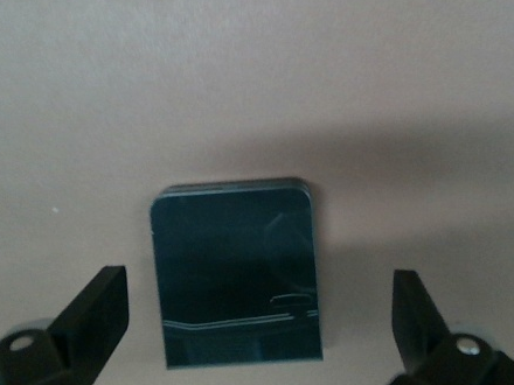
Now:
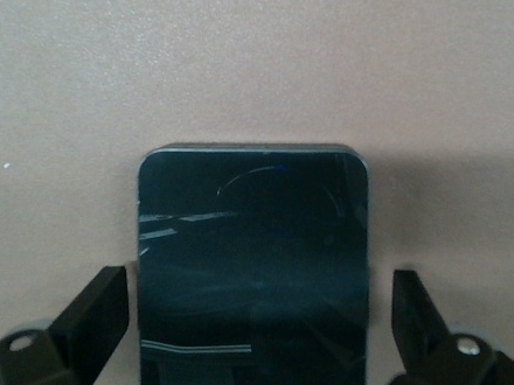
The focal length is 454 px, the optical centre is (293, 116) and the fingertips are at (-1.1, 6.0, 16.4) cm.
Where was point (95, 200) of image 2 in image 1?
[120, 229]
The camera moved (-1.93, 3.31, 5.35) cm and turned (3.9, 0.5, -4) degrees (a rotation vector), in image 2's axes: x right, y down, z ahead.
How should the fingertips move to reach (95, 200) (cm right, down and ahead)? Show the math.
In image 1: (120, 229)
Lens distortion: small
Without the rotation = (120, 229) rotated by (-3.9, -0.5, 4) degrees = (103, 250)
Parallax in y = 250 - 200 = 50 px
Pixels from centre = 250 - 116 = 134 px
Depth = (focal length · move down - pixels from centre · move ahead) / parallax = (454 · 3.31 - 134 · 5.35) / 50 = (1502.74 - 716.9) / 50 = 785.84 / 50 = 15.7 cm
Right of the camera = (x - centre x) · depth / focal length = (95 - 293) · 15.7 / 454 = -6.8 cm
Down from the camera = (y - centre y) · depth / focal length = (200 - 116) · 15.7 / 454 = 2.9 cm
From the fingertips = (right, down, depth) - fingertips = (-6.8, 2.9, 15.7) - (-1.1, 6.0, 16.4) = (-5.7, -3.1, -0.7) cm
Between the fingers? no
